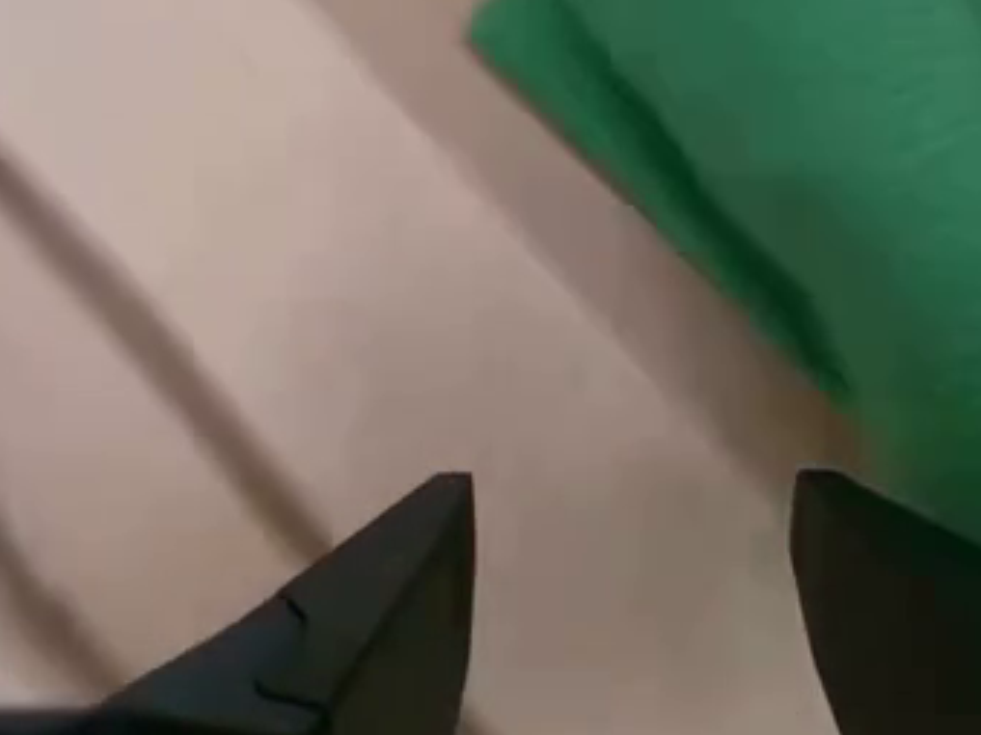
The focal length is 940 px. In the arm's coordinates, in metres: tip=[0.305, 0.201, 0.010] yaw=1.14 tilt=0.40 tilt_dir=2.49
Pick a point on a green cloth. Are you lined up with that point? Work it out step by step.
Green cloth: at (933, 128)
Spot straight below the gripper: (618, 486)
Error right in the picture ≈ 0.031 m
Error up in the picture ≈ 0.043 m
Picture right, in the arm's axes = (cos(yaw), sin(yaw)) = (cos(1.14), sin(1.14)) = (0.418, 0.909)
Picture up, in the arm's axes = (-sin(yaw), cos(yaw)) = (-0.909, 0.418)
Move = error right × picture right + error up × picture up = 0.031 × (0.418, 0.909) + 0.043 × (-0.909, 0.418) = (-0.026, 0.046) m
New position = tip + move = (0.305, 0.201) + (-0.026, 0.046) = (0.279, 0.247) m
Distance to move = √((-0.026)² + 0.046²) = 0.053 m
Lined up (within 0.02 m)? 0.053 ≥ 0.02, so no
